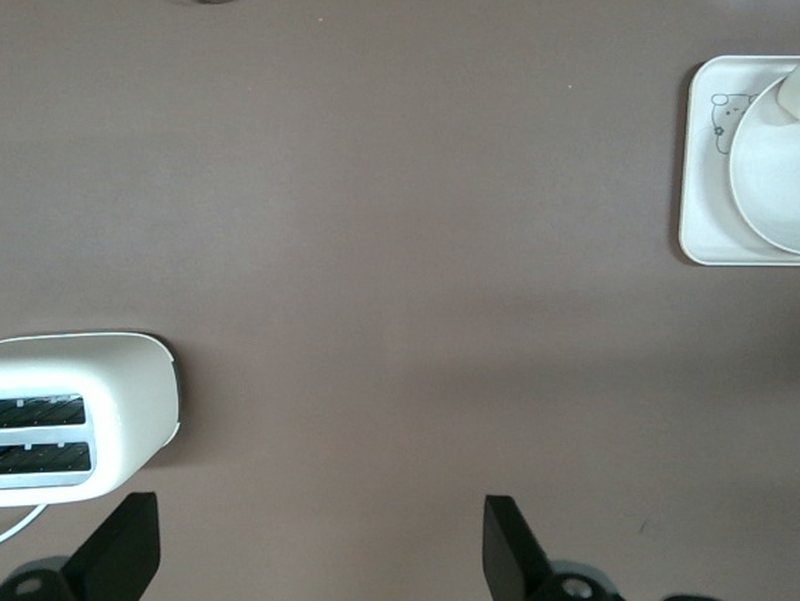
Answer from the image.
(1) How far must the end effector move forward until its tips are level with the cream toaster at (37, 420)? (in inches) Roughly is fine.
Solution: 13 inches more.
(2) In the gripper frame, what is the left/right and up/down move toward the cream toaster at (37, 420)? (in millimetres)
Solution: In the end effector's frame, pointing the fingers straight at the cream toaster at (37, 420) calls for a shift of 277 millimetres to the left and 58 millimetres down.
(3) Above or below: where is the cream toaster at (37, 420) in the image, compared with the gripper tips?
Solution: The cream toaster at (37, 420) appears above the gripper tips in the image.
